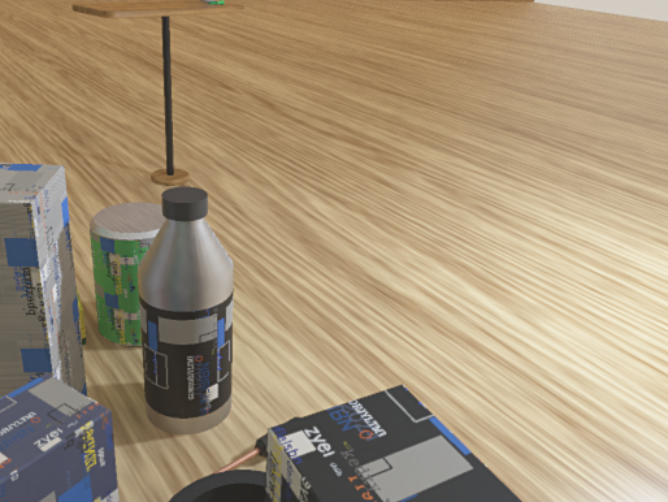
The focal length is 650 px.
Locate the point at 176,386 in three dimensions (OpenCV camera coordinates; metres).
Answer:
(-0.111, 0.095, 0.458)

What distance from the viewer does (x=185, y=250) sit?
0.426 meters

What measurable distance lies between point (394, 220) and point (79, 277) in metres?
0.403

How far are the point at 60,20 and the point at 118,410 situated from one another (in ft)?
7.185

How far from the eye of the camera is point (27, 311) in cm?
38.4

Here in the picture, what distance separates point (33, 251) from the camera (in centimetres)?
36.8

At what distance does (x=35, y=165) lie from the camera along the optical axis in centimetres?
40.9

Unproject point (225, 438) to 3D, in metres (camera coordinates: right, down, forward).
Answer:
(-0.079, 0.137, 0.477)

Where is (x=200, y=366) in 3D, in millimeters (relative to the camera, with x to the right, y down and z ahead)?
(-93, 80, 455)

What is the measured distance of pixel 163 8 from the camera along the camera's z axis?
0.800m

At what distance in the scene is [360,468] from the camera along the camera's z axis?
0.244 meters

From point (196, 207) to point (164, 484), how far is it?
18.5 centimetres

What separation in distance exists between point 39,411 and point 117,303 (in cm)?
31.6

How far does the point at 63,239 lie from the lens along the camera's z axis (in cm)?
41.8

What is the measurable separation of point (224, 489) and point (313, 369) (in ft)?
0.544

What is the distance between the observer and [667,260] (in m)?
0.817

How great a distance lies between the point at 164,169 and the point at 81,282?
33.3cm

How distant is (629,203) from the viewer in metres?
0.999
